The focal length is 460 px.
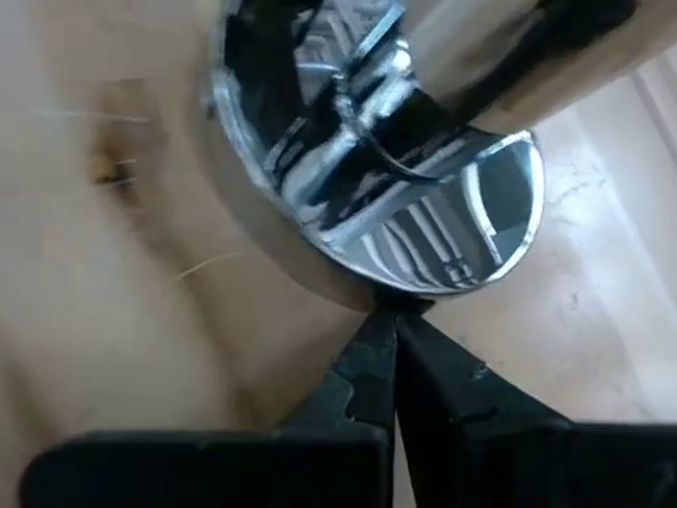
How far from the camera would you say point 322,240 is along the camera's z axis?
10.3 centimetres

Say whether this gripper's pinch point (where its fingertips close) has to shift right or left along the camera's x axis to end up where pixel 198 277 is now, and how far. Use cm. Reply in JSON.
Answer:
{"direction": "left", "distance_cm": 4.3}

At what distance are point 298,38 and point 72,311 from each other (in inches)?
2.97

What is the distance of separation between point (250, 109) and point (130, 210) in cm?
3.5

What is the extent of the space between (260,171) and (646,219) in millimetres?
170

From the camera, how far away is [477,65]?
0.244 ft

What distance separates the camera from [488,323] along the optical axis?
0.418 ft

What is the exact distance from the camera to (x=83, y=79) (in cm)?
9.7

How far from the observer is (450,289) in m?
0.11

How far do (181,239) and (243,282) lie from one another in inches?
0.61

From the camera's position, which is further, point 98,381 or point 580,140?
point 580,140

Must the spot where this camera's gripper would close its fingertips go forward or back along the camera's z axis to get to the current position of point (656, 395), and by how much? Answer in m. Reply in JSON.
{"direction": "forward", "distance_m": 0.046}

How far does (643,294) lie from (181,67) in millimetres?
175

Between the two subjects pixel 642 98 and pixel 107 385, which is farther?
pixel 642 98

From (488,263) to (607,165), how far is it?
0.351ft

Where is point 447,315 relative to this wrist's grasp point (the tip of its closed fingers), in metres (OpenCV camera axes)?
(0.015, -0.002, 0.013)

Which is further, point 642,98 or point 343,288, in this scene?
point 642,98

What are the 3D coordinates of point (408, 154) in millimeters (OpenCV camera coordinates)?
(14, -20, 93)

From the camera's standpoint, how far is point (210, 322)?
9.3cm

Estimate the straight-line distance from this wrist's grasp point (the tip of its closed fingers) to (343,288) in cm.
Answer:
1.7

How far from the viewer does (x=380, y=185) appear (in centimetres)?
10.1

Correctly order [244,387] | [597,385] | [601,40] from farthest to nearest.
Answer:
[597,385] > [244,387] > [601,40]

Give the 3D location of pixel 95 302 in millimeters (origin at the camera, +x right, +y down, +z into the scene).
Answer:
(-44, 9, 85)

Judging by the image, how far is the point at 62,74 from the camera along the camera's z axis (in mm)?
95

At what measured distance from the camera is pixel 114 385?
8.2 cm

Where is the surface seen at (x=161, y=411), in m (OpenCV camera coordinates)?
(-0.032, 0.029, 0.084)

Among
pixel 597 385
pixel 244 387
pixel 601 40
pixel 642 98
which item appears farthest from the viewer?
pixel 642 98
